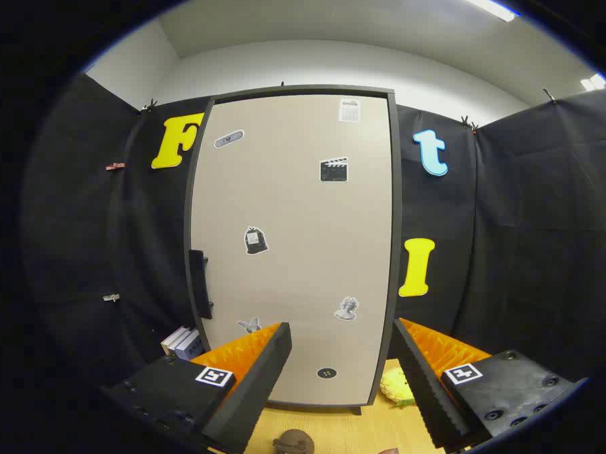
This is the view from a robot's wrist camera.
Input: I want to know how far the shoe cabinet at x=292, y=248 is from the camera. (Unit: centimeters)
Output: 37.6 cm
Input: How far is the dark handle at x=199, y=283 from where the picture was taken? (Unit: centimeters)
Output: 39.0 cm
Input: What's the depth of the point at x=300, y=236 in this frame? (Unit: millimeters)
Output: 374 mm
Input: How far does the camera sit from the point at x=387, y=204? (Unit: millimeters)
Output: 353 mm
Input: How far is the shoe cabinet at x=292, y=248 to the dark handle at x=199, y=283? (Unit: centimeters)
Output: 20.6 cm
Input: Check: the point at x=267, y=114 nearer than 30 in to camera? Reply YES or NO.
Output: YES
